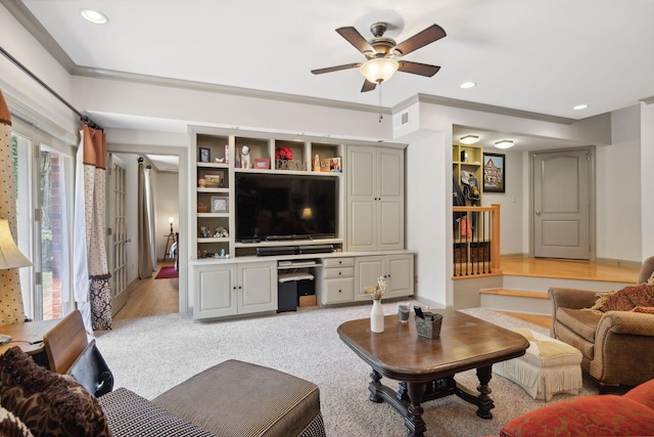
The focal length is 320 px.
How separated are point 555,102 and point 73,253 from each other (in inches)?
236

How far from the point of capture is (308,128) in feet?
13.5

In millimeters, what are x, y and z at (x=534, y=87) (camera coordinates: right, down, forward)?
(2383, -1499, 3645)

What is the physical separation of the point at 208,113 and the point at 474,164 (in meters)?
4.01

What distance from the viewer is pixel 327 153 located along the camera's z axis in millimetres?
4844

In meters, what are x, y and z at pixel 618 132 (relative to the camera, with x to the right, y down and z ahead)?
(4.77, -1.40, 5.20)

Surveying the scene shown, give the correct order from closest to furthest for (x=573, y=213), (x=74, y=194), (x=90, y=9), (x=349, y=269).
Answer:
(x=90, y=9)
(x=74, y=194)
(x=349, y=269)
(x=573, y=213)

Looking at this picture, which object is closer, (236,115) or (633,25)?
(633,25)

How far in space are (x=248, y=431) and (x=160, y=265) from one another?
7873mm

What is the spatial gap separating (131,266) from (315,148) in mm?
3689

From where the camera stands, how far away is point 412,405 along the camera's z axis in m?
1.78

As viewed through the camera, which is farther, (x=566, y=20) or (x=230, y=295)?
(x=230, y=295)

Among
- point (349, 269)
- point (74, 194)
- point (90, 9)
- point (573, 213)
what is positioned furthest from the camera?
point (573, 213)

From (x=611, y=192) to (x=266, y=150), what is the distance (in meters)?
5.64

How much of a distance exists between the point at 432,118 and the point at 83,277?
4.36 metres

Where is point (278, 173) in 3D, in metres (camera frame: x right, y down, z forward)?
(-0.65, -0.61, 4.28)

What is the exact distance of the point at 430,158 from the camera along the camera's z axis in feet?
14.3

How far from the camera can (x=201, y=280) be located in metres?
3.68

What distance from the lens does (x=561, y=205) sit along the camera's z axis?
18.8ft

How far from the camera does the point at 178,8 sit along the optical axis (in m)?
2.25

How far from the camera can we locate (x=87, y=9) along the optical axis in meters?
2.26

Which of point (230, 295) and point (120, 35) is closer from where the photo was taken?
point (120, 35)

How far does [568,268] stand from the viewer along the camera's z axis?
480 cm
